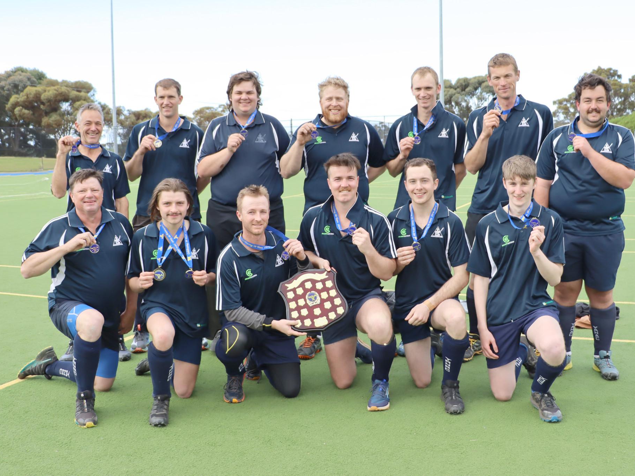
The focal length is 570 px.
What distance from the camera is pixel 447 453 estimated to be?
10.4ft

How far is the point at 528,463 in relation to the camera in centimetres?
304

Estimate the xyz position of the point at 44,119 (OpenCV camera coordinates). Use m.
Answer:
(-22.89, -9.92, 48.64)

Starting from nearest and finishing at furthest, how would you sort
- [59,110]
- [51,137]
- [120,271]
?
[120,271] → [51,137] → [59,110]

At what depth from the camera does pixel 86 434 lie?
11.6 feet

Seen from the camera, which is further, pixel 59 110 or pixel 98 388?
pixel 59 110

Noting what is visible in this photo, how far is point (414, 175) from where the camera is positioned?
412cm

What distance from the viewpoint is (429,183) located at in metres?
4.12

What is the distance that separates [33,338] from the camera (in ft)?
17.5

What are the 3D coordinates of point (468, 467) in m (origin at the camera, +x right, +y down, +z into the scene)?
(0.80, 1.22, 3.01)

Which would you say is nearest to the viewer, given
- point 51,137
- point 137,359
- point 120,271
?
point 120,271

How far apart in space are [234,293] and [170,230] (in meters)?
0.66

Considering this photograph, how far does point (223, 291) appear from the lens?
407 cm

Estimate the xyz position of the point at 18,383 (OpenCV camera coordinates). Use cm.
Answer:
(-223, 109, 433)

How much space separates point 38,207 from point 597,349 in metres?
15.4

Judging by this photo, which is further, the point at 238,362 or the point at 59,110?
the point at 59,110

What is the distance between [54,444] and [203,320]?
1.24 meters

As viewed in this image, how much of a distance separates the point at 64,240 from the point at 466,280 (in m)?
2.86

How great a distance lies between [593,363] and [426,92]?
258cm

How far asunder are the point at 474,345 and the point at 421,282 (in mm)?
1078

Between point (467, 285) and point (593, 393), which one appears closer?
point (593, 393)

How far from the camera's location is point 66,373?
428 cm

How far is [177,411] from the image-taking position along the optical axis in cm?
388
